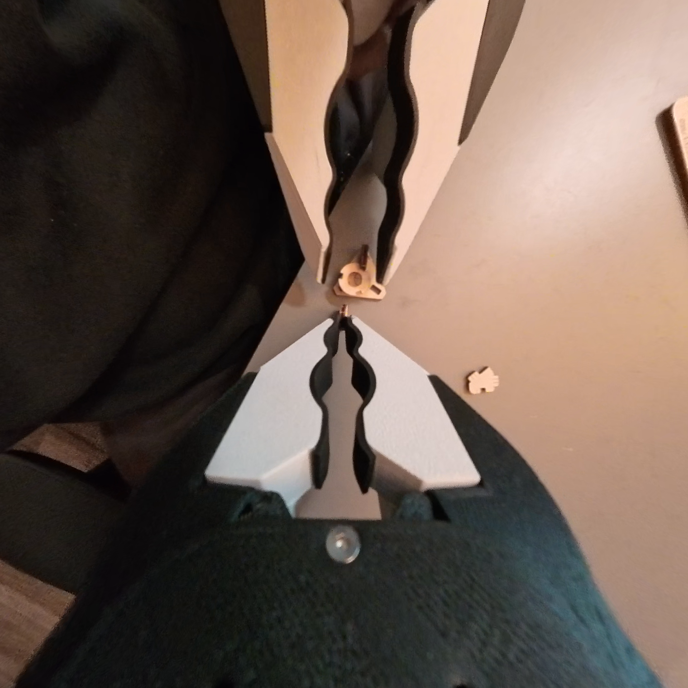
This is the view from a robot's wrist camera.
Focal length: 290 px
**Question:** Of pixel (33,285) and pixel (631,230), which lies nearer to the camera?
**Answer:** pixel (33,285)

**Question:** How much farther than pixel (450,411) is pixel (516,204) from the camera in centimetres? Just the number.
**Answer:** 7.7

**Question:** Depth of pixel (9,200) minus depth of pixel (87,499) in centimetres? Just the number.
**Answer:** -13.8

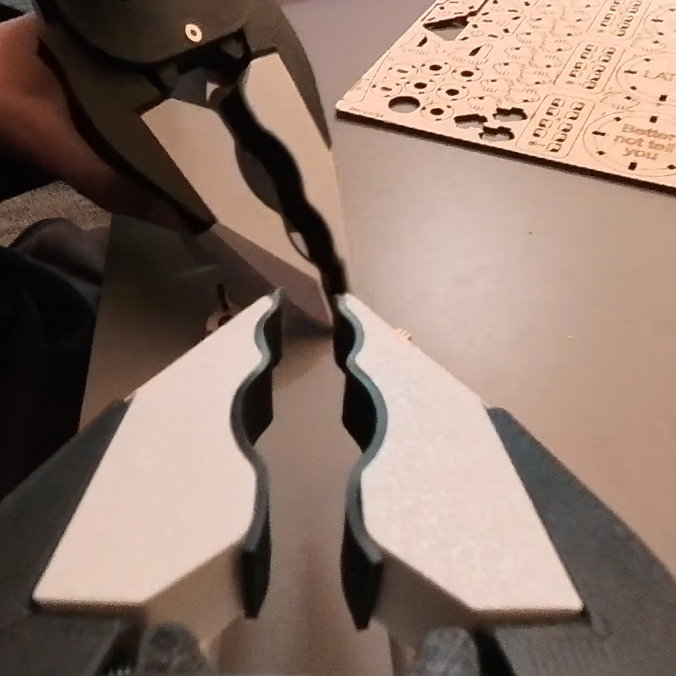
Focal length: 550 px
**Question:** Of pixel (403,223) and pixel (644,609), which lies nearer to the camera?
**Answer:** pixel (644,609)

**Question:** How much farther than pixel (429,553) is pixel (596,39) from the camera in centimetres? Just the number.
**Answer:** 26.7

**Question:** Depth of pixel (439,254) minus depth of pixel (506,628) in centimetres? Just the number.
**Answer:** 18.2

